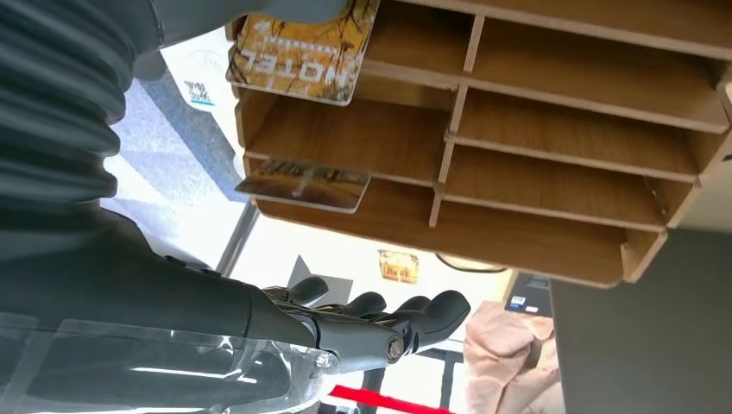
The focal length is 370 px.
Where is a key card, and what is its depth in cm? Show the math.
Location: (298, 48)
Opposite edges: (239, 30), (364, 54)
Span in the image = √((364 − 239)² + (54 − 30)²) = 127 px
Actual span ≈ 5.3 cm
Depth = focal length × actual span ÷ span in the image = 370 × 5.3 ÷ 127 = 15.4 cm
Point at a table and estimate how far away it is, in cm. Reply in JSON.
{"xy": [345, 246], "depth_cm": 53.1}
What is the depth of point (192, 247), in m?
2.899
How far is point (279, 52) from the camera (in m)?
0.152
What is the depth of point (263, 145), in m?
0.192
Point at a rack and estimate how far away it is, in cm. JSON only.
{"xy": [552, 172], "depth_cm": 18.2}
